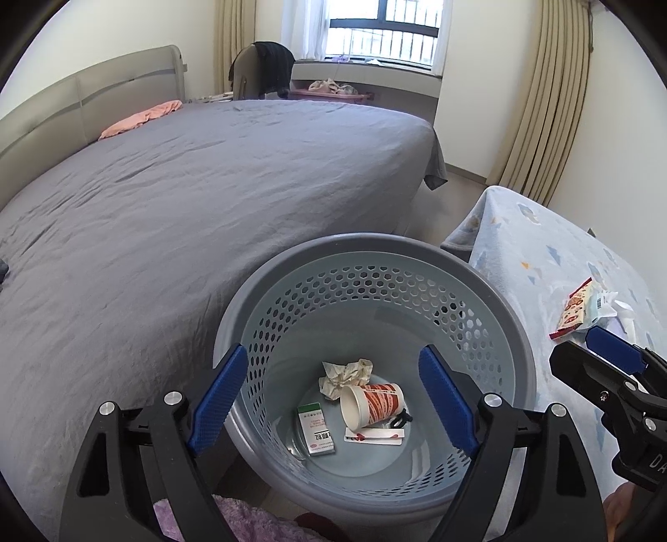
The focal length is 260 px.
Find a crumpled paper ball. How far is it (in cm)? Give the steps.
Position in the image: (344, 373)
Opposite edges: (318, 382), (370, 378)
Size in pixels = sqrt((370 - 318)^2 + (382 - 378)^2) = 52 px
Physical size ≈ 8.0 cm
Depth = focal length * physical size / size in pixels = 260 * 8.0 / 52 = 40.0 cm
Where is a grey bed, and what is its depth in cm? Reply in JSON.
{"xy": [188, 200], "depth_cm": 28.6}
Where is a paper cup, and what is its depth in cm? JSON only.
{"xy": [371, 402], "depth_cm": 32.6}
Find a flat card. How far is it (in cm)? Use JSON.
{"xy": [375, 436], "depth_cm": 33.6}
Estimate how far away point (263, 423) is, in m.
0.180
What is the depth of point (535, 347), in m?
0.197
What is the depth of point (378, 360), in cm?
39.0
